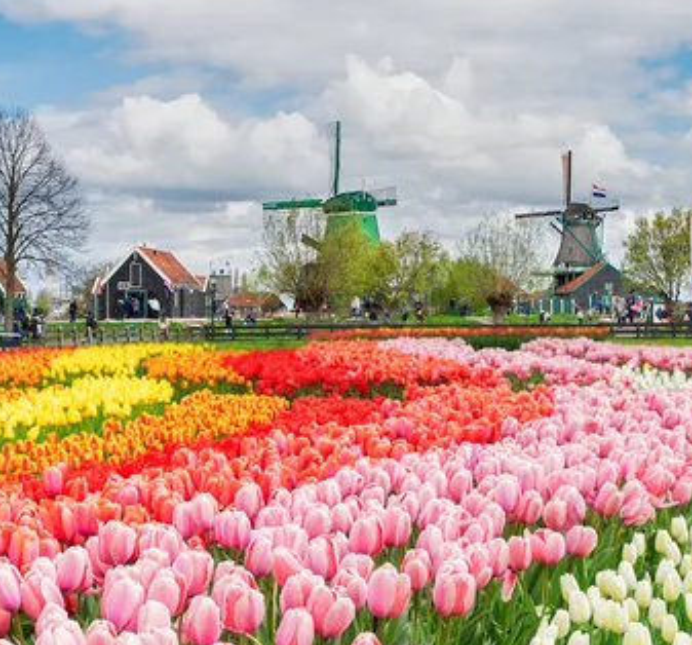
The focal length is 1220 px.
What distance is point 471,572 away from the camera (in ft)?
11.8

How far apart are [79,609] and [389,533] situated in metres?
1.01

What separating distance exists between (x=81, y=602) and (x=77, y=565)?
46 centimetres

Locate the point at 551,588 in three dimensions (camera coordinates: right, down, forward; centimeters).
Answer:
(76, 99, 447)

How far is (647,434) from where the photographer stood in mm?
6958

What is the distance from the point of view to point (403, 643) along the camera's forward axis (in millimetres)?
3602

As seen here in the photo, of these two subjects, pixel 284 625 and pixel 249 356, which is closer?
pixel 284 625

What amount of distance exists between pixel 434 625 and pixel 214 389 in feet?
35.4

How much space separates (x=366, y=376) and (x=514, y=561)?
8.68 m

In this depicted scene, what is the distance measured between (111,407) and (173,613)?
7.94 metres

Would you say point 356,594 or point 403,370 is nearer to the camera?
point 356,594

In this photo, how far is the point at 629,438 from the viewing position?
642cm

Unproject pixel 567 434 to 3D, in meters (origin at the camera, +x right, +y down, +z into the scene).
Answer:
(1.38, 0.70, 7.55)

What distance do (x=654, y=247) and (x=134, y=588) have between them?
72672 mm

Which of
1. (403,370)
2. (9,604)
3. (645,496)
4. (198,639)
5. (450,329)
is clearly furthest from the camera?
(450,329)

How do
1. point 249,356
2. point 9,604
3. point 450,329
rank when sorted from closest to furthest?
point 9,604
point 249,356
point 450,329

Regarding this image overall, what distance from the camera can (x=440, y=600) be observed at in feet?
10.8

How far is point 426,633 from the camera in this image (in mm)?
3697

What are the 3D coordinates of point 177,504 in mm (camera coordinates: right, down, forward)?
(-600, 648, 4355)

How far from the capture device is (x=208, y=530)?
434 cm

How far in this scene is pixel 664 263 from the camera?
238 ft

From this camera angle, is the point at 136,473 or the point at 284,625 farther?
the point at 136,473

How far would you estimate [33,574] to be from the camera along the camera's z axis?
316 cm
